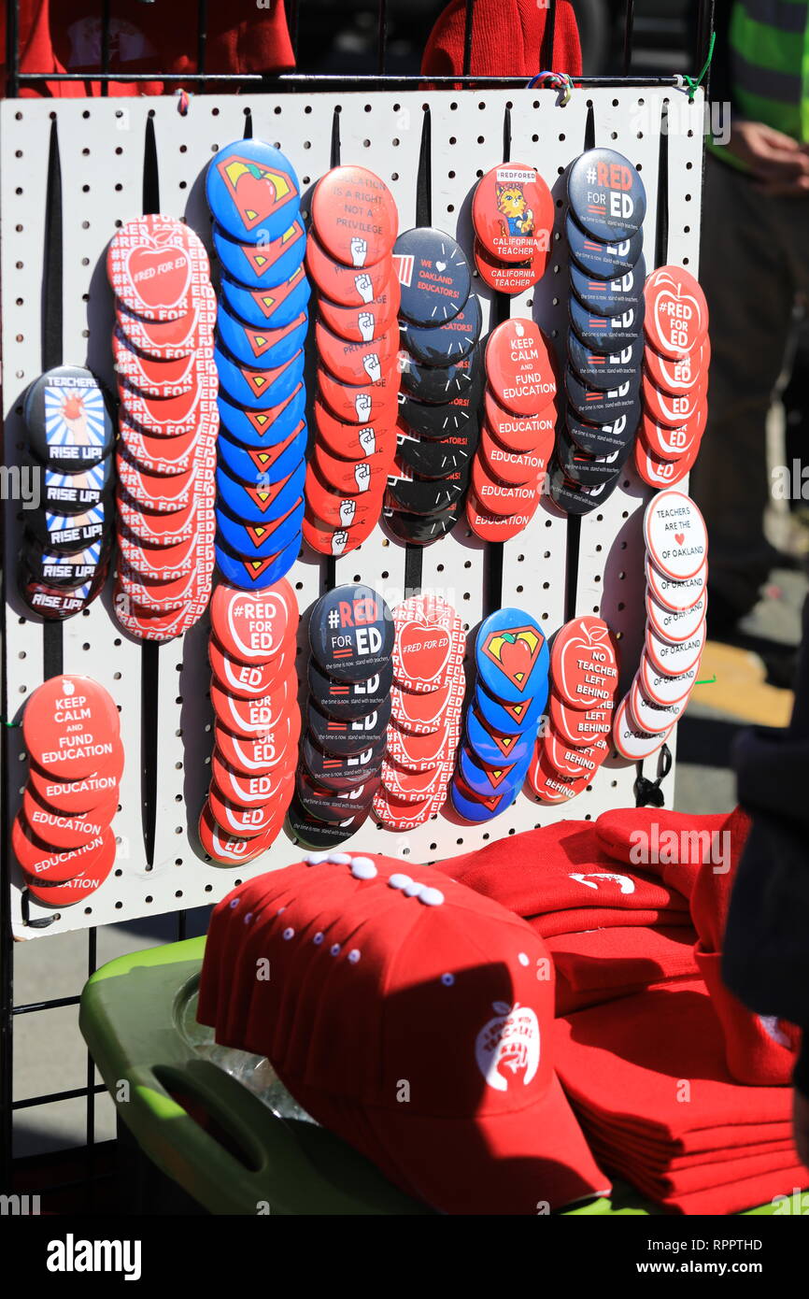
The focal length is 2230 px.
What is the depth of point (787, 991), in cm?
103.9
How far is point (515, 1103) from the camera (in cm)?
123.3
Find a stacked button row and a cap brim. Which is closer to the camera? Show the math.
Stacked button row: pixel (260, 362), depth: about 138.1 cm
Cap brim: pixel (489, 1158), depth: about 121.6 cm
Depths: 121.6 < 138.1
Closer: cap brim
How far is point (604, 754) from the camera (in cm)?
163.0
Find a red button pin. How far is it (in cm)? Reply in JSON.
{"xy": [513, 212], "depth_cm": 147.6}
